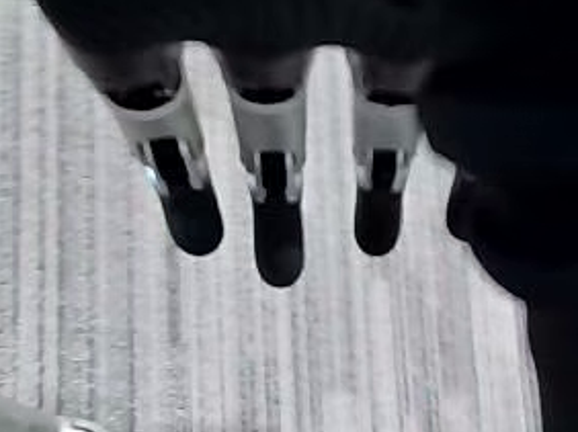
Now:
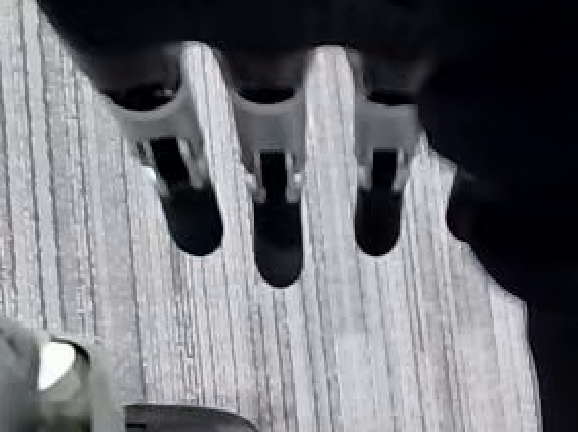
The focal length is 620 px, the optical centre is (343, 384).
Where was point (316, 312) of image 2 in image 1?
[306, 370]
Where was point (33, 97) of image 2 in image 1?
[49, 156]
